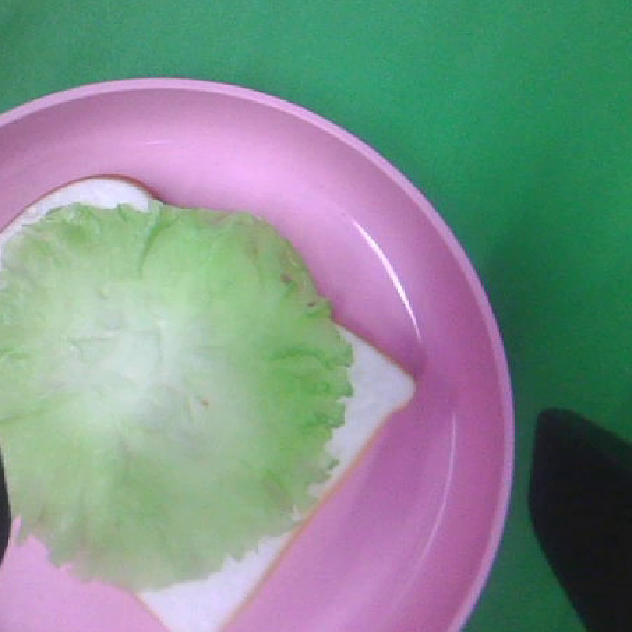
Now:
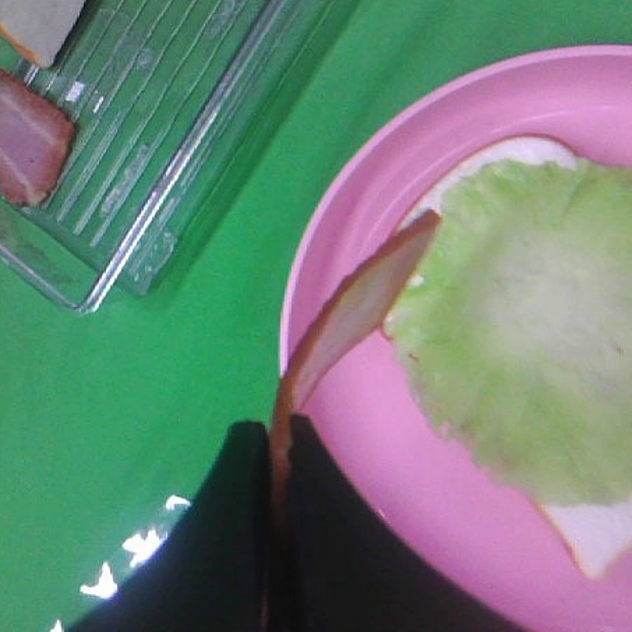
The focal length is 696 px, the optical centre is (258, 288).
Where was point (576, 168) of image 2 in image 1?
[150, 210]
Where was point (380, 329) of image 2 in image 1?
out of view
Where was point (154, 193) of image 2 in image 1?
out of view
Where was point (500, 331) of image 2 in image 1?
[79, 398]
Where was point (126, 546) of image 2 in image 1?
out of view
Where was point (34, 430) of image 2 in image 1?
out of view
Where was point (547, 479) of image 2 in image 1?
[141, 562]
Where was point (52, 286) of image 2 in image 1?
out of view
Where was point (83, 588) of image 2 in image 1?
out of view
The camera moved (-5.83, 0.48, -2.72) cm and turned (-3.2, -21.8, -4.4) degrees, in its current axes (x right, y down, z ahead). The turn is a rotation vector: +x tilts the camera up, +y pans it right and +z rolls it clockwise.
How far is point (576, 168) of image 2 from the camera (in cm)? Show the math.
Match in image 1: (150, 210)
Lens distortion: small
Without the rotation = (150, 210) rotated by (3.2, 21.8, 4.4) degrees = (427, 171)
Parallax in x = 427 - 576 = -149 px
Pixels from centre = 427 - 258 = 169 px
Depth = (focal length · move right - pixels from centre · move ahead) / parallax = (696 · (-5.83) - 169 · (-2.72)) / (-149) = (-4057.68 - (-459.68)) / (-149) = -3598 / (-149) = 24.1 cm
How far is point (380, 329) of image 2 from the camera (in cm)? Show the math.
Match in image 1: out of view, so can't triangulate
Depth ≈ 26.5 cm
